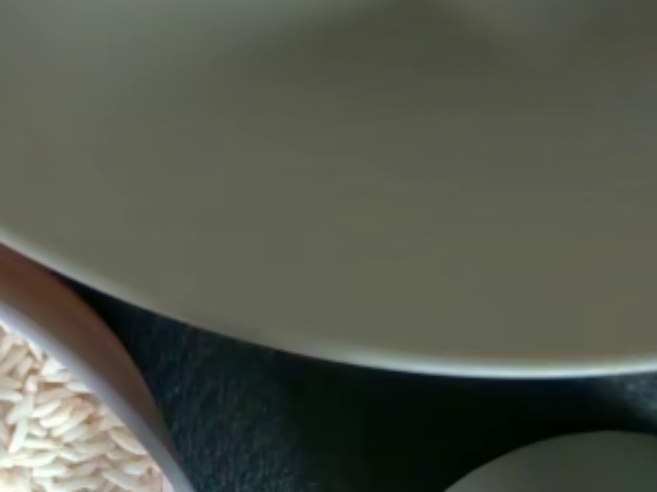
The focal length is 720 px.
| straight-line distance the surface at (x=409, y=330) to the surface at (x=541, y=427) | 7.2 cm |
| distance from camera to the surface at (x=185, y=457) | 12.6 cm |
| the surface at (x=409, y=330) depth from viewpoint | 7.6 cm |
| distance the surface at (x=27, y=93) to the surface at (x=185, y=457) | 7.5 cm |
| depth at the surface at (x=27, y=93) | 7.7 cm |
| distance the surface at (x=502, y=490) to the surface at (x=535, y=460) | 0.9 cm |
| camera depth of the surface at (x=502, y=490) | 12.7 cm |
